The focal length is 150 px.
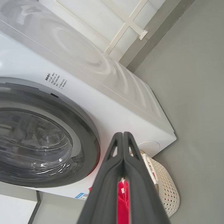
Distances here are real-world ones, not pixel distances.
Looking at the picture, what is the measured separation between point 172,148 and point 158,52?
73.7 cm

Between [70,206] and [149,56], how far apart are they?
4.034 feet

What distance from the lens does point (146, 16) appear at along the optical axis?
1244 mm

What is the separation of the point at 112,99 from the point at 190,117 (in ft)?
1.141

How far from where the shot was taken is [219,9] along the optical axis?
74.3cm

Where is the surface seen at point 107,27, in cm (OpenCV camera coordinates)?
(-3.7, -64.3, 122.1)

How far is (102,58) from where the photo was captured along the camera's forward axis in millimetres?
683

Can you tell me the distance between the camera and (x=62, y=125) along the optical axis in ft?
1.493

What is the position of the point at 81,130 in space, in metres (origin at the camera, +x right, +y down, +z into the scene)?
(-0.089, 0.054, 0.452)

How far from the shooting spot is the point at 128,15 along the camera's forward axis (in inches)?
45.87

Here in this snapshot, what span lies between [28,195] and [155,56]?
1883 mm

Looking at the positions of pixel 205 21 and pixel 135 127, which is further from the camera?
pixel 205 21

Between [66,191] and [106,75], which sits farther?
[66,191]

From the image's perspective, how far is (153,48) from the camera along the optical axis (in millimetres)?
1160

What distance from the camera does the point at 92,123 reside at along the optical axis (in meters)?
0.472

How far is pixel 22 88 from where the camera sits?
1.236 ft

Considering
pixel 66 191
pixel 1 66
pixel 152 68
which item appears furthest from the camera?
pixel 152 68
